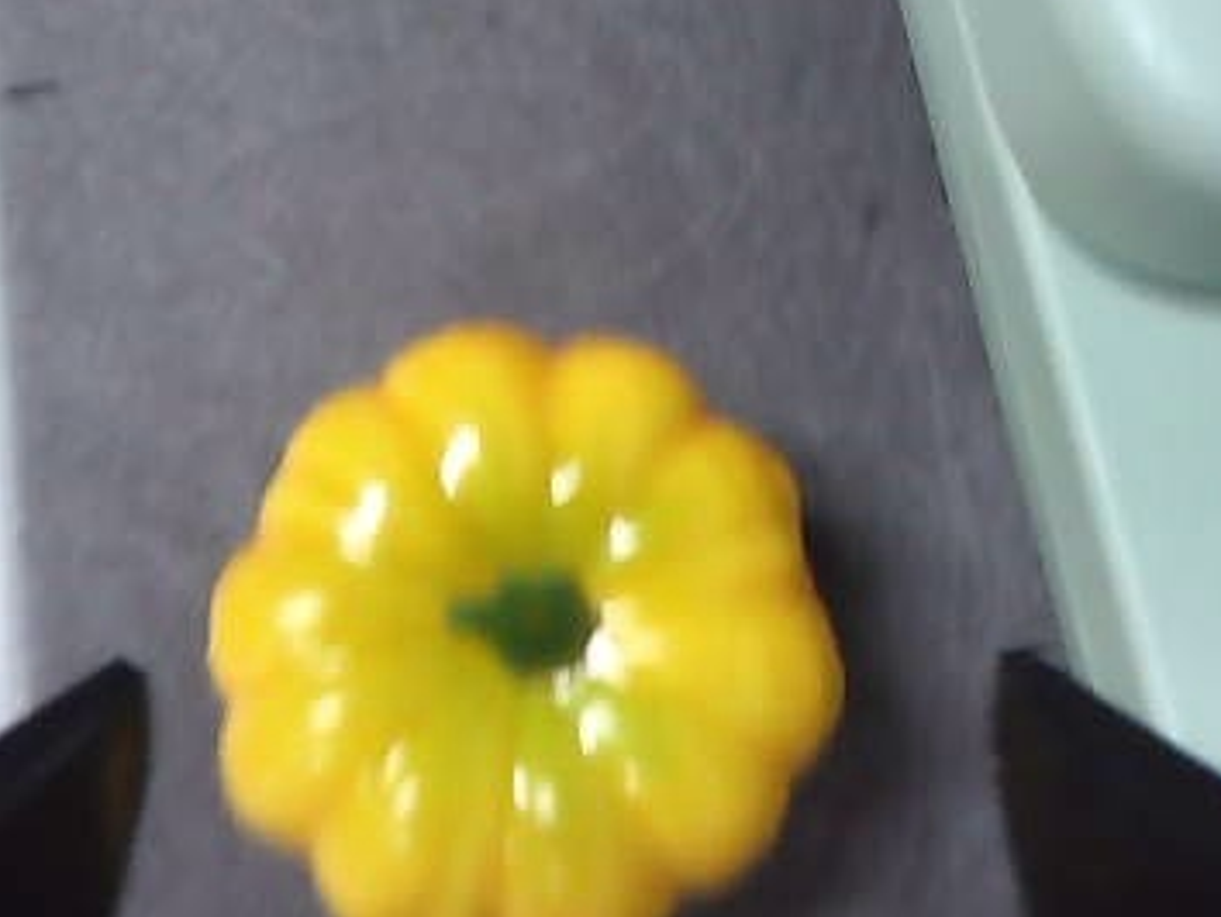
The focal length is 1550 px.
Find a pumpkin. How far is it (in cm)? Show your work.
Pixel: (525, 632)
Endpoints: (309, 419), (729, 880)
Span in the image = √((729 - 309)² + (880 - 419)²) = 624 px
Physical span ≈ 7.7 cm
Distance from the camera = focal length × physical span / span in the image = 1550 × 7.7 / 624 = 19.1 cm
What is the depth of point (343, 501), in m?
0.19
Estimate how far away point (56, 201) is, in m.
0.26
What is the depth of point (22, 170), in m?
0.26
